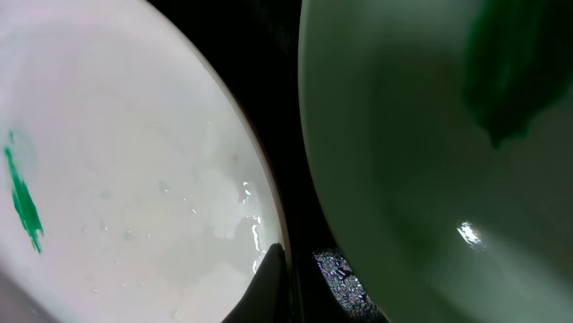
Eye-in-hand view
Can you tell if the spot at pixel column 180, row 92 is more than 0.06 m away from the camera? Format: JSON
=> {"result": true}
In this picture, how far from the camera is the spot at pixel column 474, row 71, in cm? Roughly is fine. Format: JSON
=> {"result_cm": 6}
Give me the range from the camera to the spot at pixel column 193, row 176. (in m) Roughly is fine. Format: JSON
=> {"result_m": 0.10}
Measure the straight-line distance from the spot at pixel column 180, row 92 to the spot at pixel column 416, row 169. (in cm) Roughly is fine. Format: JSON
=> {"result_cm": 7}
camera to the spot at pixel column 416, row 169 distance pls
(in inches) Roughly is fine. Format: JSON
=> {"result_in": 3}
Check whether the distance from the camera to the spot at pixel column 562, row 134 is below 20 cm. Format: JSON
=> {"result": true}
